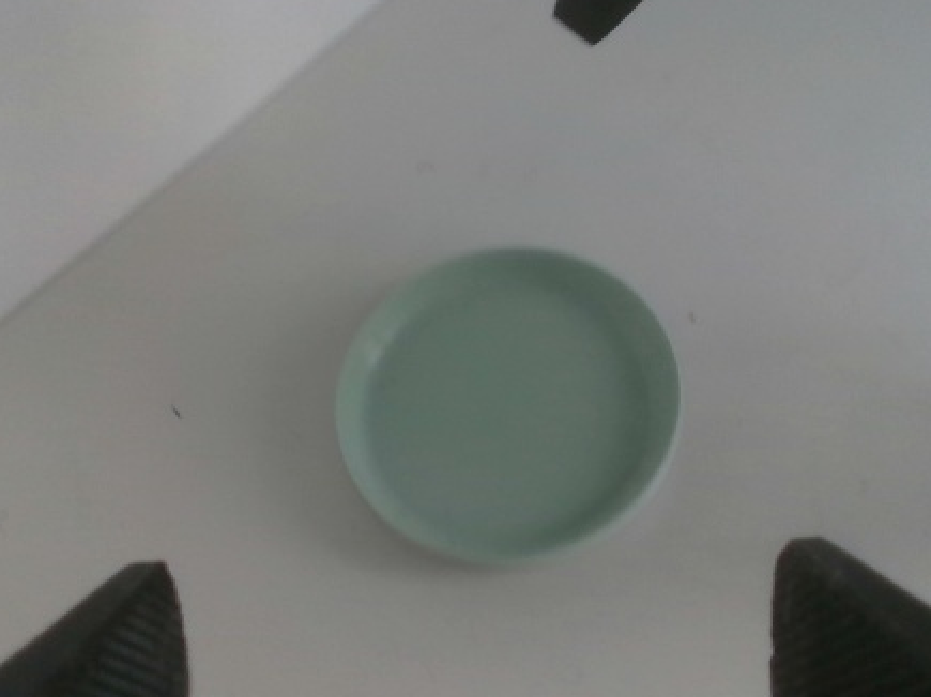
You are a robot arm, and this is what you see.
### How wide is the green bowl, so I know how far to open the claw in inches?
7.5

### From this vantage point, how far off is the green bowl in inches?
21.8

